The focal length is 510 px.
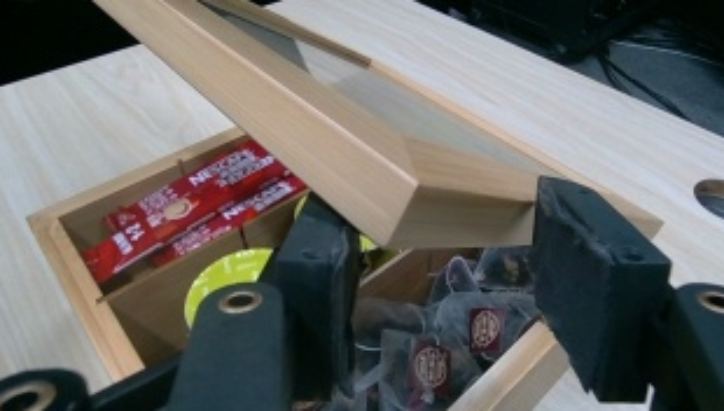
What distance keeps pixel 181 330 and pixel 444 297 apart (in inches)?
5.47

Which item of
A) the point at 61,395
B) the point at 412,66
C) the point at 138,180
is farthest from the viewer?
the point at 412,66

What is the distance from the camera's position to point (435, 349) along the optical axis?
0.216 metres

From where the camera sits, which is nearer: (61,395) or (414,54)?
(61,395)

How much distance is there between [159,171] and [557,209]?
263mm

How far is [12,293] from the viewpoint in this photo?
1.103 feet

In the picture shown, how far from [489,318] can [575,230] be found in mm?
161

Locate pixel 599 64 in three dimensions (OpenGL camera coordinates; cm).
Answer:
(87.6, 52.2, -178.6)

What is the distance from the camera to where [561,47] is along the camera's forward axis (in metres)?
1.769

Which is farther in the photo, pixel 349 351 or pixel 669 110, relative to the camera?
pixel 669 110

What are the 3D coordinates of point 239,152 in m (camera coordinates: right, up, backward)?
(-0.073, 0.032, -0.312)

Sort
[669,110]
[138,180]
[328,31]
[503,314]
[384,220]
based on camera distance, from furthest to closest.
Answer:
[669,110] > [328,31] > [138,180] > [503,314] > [384,220]

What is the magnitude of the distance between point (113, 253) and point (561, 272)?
0.240 m

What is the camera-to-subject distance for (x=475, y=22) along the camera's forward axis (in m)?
1.843

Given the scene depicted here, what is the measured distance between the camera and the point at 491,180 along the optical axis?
0.315ft

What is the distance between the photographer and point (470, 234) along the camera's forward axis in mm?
92

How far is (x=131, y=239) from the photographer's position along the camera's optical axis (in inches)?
10.46

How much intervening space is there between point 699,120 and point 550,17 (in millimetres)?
600

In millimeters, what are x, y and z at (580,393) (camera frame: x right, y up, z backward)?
(119, -103, -271)

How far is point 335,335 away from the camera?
0.238 feet

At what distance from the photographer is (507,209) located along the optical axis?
94mm

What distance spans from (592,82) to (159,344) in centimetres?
45.7
